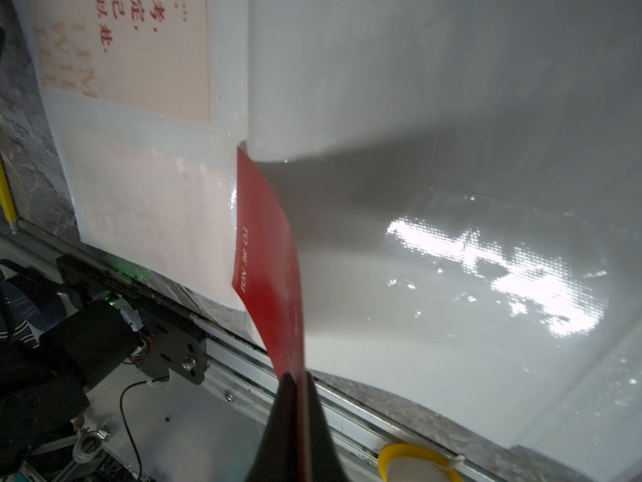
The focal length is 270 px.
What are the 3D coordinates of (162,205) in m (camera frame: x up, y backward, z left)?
(0.022, -0.173, 0.108)

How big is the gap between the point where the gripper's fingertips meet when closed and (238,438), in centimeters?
26.5

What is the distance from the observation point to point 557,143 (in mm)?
94

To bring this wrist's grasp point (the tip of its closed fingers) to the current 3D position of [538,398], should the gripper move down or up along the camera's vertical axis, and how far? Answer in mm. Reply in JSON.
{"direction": "down", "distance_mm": 21}

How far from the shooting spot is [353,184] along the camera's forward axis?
4.67 inches

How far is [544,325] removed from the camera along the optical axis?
122 millimetres

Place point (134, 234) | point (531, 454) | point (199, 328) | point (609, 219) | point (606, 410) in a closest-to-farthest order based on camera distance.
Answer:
1. point (609, 219)
2. point (606, 410)
3. point (531, 454)
4. point (134, 234)
5. point (199, 328)

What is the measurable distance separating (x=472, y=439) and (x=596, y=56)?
191 mm

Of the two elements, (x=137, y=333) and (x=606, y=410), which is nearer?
(x=606, y=410)

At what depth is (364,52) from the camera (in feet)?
0.315

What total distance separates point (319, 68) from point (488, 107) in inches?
2.37

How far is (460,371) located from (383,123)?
0.391ft

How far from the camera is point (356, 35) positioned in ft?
0.310

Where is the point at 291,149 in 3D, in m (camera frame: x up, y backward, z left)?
(0.038, -0.118, 0.014)

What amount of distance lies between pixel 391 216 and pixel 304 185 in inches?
1.63

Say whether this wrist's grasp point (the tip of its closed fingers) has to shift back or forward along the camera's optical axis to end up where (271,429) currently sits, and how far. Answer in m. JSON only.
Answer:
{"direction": "back", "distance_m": 0.027}

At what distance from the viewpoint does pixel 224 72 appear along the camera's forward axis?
118mm

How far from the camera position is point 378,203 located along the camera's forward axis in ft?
0.391

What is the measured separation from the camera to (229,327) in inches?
8.83

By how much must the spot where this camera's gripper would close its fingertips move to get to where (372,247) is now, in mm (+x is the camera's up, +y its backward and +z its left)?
(46, -33, -31)

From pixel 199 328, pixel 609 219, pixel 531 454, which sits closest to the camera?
pixel 609 219

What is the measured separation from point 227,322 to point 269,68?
0.183 meters

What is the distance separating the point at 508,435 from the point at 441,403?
36 mm

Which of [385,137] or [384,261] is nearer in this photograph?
[385,137]

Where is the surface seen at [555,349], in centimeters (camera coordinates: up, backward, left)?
(-4.3, -12.6, -10.0)

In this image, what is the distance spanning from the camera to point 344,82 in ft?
0.333

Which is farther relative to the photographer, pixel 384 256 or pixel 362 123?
pixel 384 256
